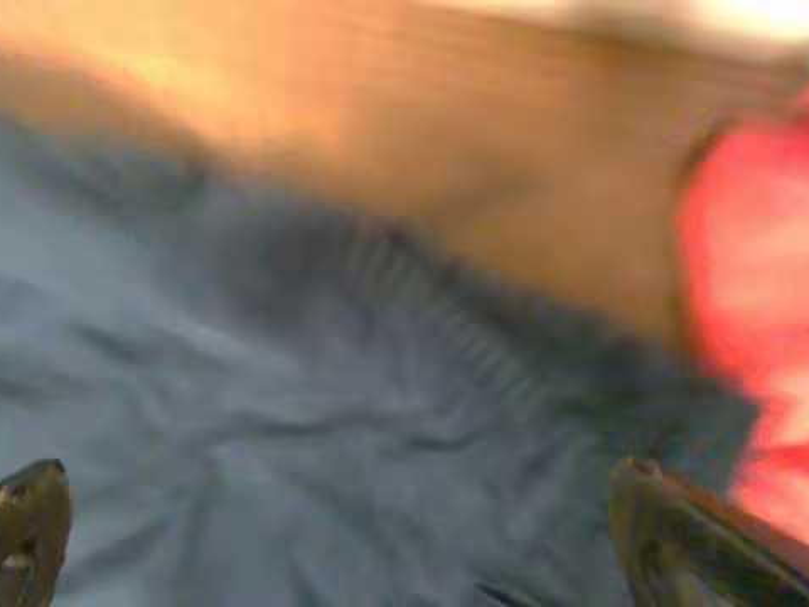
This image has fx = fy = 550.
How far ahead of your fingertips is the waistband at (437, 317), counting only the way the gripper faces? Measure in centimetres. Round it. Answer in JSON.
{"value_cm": 8}
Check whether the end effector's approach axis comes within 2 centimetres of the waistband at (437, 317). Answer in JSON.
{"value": false}
